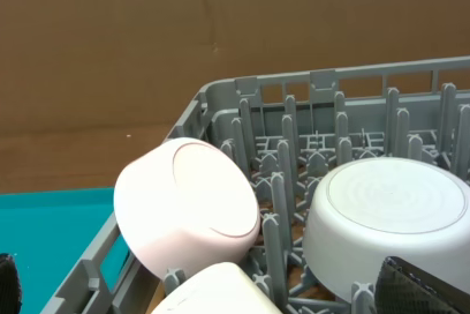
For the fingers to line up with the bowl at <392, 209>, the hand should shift 11.8cm to the right.
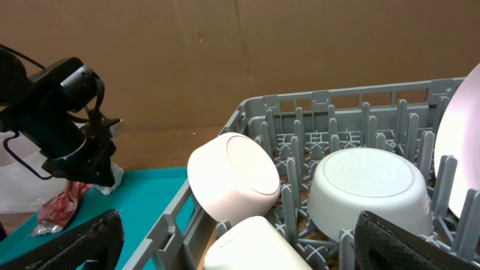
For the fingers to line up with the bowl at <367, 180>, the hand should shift 12.1cm to the right.
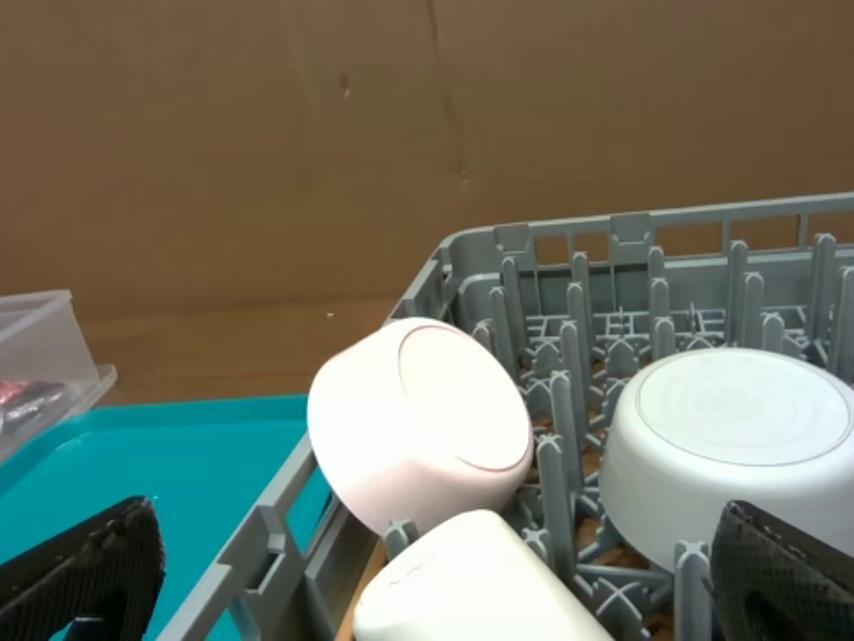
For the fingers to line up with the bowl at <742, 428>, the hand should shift 12.0cm to the right.
